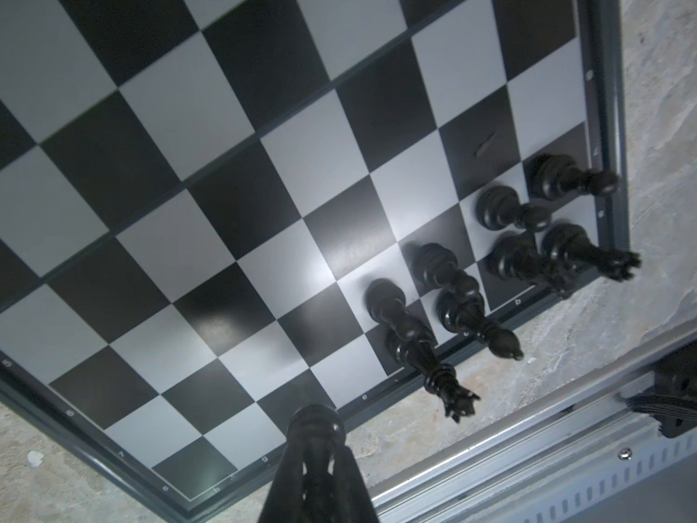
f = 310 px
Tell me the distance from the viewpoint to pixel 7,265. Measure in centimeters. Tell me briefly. Seen from the camera, pixel 7,265 lies at a depth of 8.5 centimeters.
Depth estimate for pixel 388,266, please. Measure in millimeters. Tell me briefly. The distance between the lens and pixel 388,266 is 127 millimeters.
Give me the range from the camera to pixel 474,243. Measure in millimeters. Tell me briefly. In camera coordinates, pixel 474,243 has a depth of 136 millimeters.
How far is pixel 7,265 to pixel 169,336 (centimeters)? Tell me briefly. The vector from pixel 7,265 to pixel 169,336 has a length of 5.2 centimeters.
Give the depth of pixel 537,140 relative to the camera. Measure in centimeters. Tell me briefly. From the viewpoint of this photo, pixel 537,140 is 13.0 centimeters away.
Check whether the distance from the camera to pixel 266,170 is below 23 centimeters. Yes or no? yes
